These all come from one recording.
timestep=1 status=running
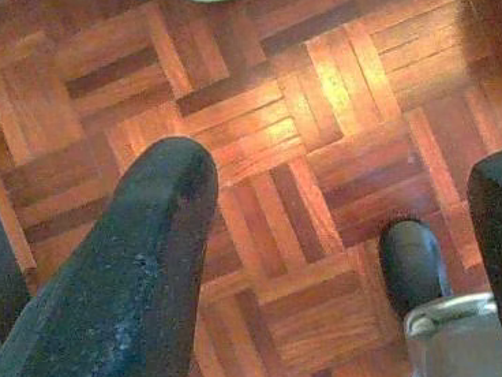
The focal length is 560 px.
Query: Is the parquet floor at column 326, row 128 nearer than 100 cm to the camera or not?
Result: yes
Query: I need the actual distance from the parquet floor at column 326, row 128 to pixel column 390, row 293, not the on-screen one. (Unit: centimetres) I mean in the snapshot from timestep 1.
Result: 20.7
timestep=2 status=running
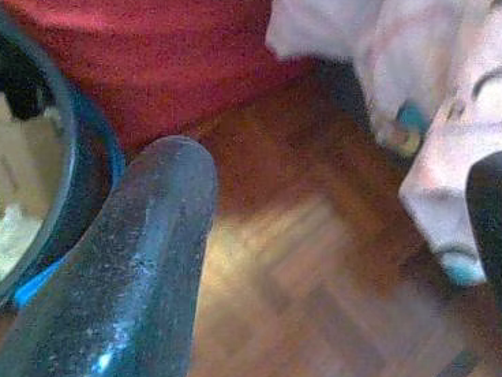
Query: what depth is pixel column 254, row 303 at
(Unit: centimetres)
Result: 68.1
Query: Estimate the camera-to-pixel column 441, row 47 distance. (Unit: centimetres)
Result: 36.0
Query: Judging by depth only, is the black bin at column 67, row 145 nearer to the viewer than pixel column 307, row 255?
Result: yes
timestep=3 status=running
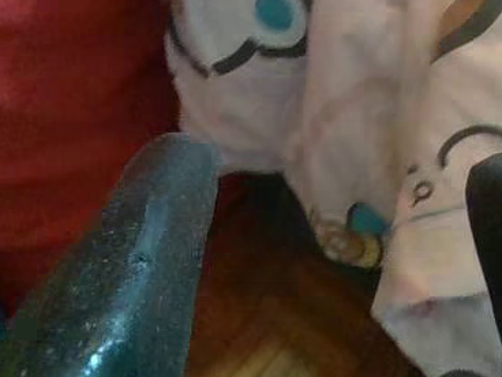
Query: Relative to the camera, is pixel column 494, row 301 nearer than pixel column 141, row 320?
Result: no
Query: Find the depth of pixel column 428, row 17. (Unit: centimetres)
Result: 26.9
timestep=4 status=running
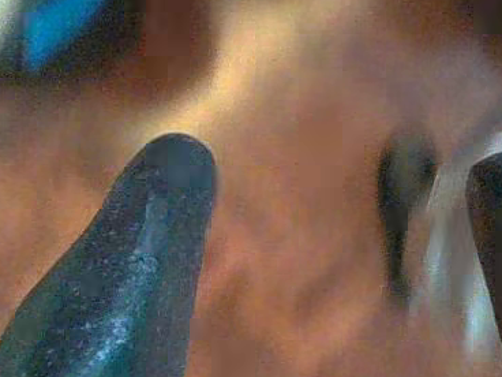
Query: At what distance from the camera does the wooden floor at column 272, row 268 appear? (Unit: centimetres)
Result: 64.8
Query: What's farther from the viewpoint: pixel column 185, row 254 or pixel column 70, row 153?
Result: pixel column 70, row 153
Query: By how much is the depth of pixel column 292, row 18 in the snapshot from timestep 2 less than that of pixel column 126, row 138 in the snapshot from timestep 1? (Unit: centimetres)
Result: 23.4
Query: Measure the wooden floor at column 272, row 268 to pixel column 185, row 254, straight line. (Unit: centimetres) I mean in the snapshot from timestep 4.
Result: 58.1
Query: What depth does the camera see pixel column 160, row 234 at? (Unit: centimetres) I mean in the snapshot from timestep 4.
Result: 6.8
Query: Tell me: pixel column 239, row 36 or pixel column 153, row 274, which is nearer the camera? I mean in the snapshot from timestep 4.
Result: pixel column 153, row 274
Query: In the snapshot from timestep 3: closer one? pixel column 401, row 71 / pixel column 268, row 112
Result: pixel column 401, row 71
